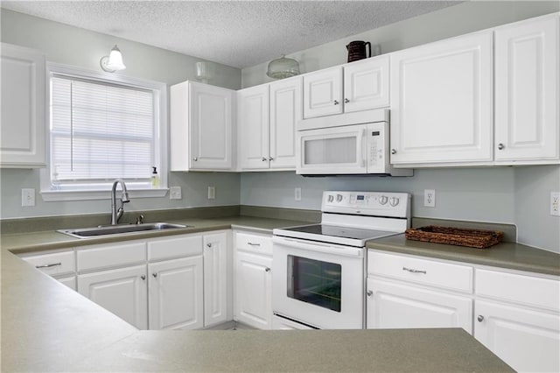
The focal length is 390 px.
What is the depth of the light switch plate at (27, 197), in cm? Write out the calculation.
Edge pixels: (28, 188), (28, 206)
Physical size ≈ 12.5 cm
Apparent size = 206 - 188 = 18 px
Distance = focal length · physical size / apparent size = 390 · 12.5 / 18 = 270.8 cm
